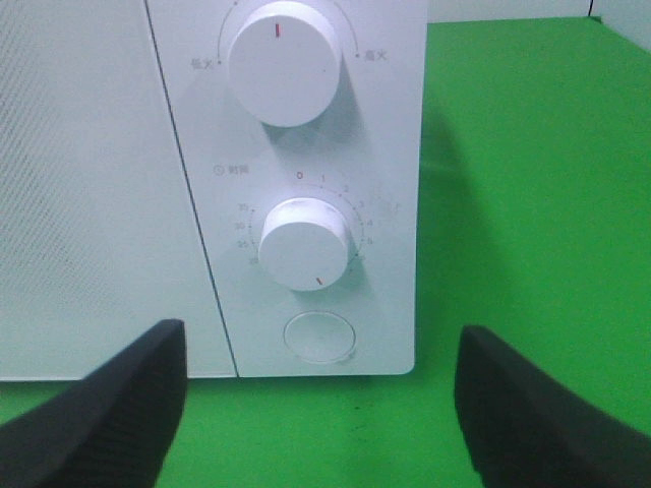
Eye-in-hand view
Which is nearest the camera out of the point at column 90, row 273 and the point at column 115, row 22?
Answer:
The point at column 115, row 22 is the nearer one.
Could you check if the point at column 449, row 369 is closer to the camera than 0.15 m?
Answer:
No
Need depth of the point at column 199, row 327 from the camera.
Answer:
About 0.249 m.
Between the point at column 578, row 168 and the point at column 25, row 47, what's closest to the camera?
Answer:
It looks like the point at column 25, row 47 is nearer.
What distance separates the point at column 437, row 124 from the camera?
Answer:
Looks like 0.562 m.
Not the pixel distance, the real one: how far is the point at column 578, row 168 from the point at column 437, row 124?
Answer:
0.158 m
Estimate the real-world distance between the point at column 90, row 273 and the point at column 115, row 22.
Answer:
Straight line: 0.116 m.
